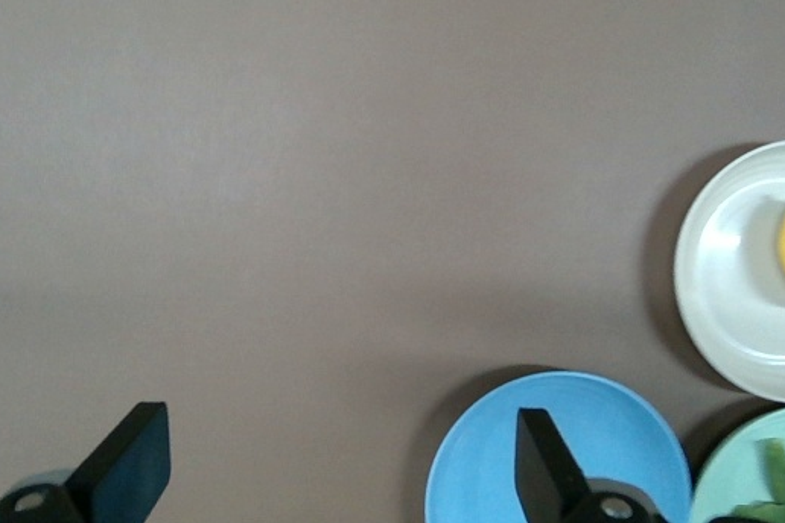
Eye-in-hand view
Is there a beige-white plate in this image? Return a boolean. true
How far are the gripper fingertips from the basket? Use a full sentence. I don't see the basket anywhere in the frame.
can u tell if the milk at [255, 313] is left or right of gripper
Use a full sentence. I can't tell, because I don't see any milk.
